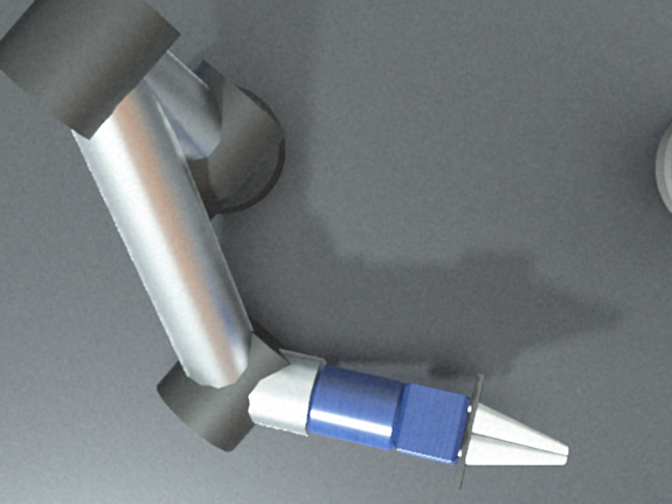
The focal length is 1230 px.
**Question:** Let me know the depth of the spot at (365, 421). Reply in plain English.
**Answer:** Roughly 0.925 metres from the viewpoint.

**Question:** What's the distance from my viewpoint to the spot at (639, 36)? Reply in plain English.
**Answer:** It's about 1.005 metres away.

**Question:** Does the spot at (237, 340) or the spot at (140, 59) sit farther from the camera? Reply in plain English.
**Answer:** The spot at (237, 340) is the farther one.

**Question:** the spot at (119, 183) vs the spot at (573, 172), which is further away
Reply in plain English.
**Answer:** That's the spot at (573, 172).

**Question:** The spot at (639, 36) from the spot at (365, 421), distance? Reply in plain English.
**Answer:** Straight line: 0.387 metres.

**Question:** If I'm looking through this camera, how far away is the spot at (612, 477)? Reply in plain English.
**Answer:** It's 1.018 metres away.

